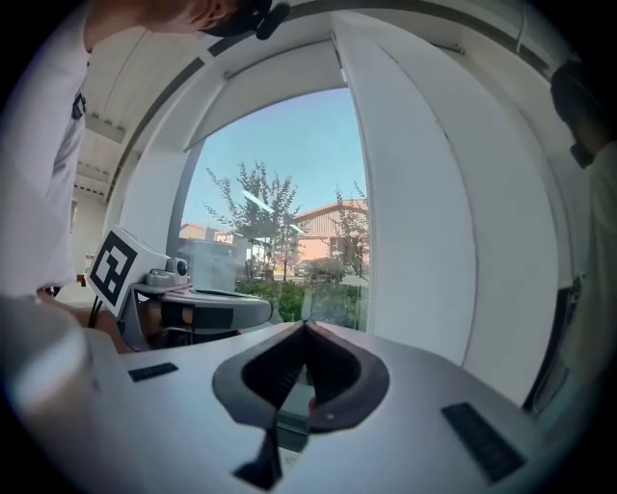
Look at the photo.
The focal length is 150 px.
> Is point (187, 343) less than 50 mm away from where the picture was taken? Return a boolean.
false
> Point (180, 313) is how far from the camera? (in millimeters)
99 mm
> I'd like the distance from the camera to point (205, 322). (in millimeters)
107 mm
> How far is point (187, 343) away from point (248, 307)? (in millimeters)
79 mm
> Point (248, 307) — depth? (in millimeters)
129 mm
